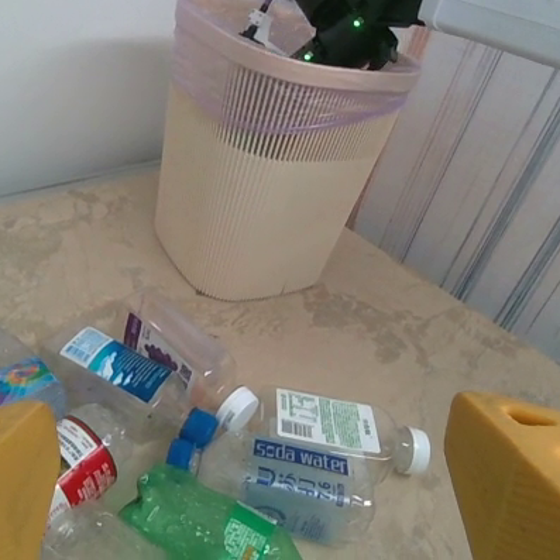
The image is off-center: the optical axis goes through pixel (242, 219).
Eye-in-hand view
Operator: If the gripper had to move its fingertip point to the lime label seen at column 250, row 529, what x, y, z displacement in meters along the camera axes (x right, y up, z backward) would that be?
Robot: 0.004, -0.174, -0.273
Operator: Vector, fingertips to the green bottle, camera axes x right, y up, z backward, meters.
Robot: -0.037, -0.170, -0.277
